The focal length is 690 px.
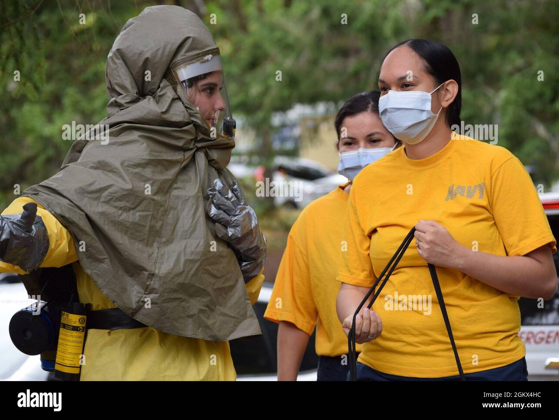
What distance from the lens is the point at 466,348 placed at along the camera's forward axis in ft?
7.38

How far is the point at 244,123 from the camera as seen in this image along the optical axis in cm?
1266

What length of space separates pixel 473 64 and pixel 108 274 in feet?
28.9

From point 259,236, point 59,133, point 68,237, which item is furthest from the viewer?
point 59,133

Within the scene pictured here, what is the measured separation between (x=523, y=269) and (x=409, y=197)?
45 centimetres

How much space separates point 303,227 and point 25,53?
1.75 metres

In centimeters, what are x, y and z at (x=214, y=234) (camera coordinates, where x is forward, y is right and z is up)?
(256, -24, -9)

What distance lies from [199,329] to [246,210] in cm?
50

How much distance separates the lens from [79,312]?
244cm

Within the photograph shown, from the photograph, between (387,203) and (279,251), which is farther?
(279,251)

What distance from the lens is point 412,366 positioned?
2293mm

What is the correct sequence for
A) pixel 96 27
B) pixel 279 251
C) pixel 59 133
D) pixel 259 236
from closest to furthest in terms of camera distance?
pixel 259 236, pixel 96 27, pixel 59 133, pixel 279 251

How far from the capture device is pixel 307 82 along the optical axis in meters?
11.2

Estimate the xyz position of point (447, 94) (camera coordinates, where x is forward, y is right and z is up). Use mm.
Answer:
(2506, 608, 418)

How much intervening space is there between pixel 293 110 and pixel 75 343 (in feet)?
32.6

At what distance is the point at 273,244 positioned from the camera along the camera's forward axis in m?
15.0

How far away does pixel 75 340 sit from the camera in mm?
2441

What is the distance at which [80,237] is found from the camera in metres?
2.22

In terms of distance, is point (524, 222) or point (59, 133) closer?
point (524, 222)

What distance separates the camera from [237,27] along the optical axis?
13711 mm

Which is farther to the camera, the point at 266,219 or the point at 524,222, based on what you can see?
the point at 266,219

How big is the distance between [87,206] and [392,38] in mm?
8858

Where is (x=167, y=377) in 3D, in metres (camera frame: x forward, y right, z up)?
(2.43, -0.40, -0.59)
